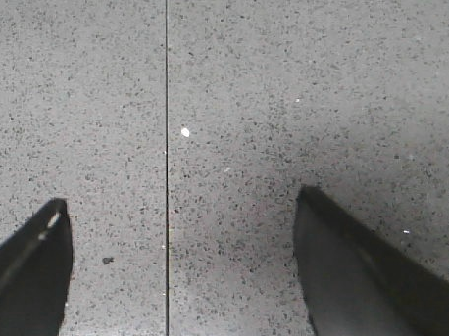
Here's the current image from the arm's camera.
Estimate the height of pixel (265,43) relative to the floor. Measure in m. 0.00 m
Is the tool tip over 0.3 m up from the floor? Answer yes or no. No
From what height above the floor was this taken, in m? 0.33 m
